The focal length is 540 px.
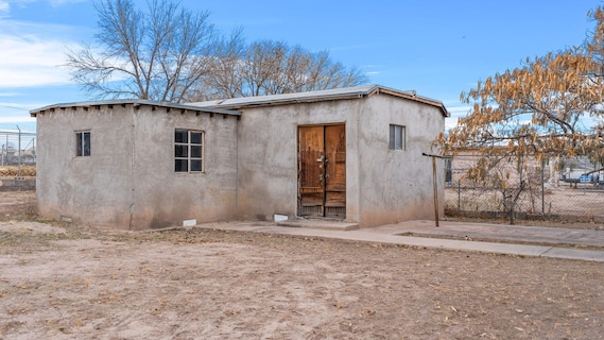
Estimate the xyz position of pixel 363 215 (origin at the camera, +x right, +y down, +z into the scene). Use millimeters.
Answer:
(1388, 1018, 12235)

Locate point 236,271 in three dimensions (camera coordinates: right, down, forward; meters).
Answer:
(-0.91, 1.40, 7.45)

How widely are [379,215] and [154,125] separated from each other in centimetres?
559

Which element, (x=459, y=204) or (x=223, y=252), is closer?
(x=223, y=252)

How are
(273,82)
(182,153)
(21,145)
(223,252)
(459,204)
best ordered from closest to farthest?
1. (223,252)
2. (182,153)
3. (459,204)
4. (21,145)
5. (273,82)

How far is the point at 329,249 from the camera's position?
31.9 feet

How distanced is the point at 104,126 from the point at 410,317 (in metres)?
9.16

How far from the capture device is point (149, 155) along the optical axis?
12.0 m

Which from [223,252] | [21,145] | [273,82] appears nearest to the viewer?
[223,252]

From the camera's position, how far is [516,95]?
892cm

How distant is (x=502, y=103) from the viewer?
9.24 m

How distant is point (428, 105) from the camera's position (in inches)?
584

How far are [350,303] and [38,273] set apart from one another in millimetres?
4267

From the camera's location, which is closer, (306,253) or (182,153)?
(306,253)

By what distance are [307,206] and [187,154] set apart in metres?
3.17

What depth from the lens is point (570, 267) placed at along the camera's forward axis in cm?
813

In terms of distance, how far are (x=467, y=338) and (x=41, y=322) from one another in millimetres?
3869

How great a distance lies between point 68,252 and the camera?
8992 millimetres

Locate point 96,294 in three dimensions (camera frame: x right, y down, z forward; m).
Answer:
(-2.32, 1.40, 6.02)

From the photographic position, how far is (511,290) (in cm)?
649

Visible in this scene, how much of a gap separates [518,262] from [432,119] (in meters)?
7.17

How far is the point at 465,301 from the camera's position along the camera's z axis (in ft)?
19.6

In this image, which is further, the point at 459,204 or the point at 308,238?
the point at 459,204
